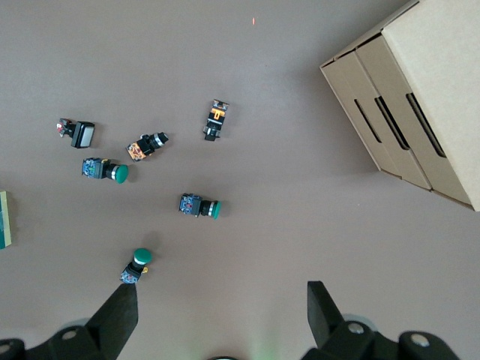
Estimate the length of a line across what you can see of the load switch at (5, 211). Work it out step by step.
Real size ≈ 11.7 cm
Opposite edges: (5, 247), (6, 192)
Size in pixels = √((6 - 5)² + (247 - 192)²) = 55 px
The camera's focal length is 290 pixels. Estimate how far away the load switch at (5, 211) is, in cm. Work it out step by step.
Distance from the camera = focal length × real size / size in pixels = 290 × 11.7 / 55 = 61.7 cm
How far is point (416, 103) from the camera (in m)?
0.321
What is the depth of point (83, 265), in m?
0.636
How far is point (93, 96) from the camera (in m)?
0.553
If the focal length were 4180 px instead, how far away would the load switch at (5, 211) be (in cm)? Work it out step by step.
Distance from the camera = focal length × real size / size in pixels = 4180 × 11.7 / 55 = 889.2 cm
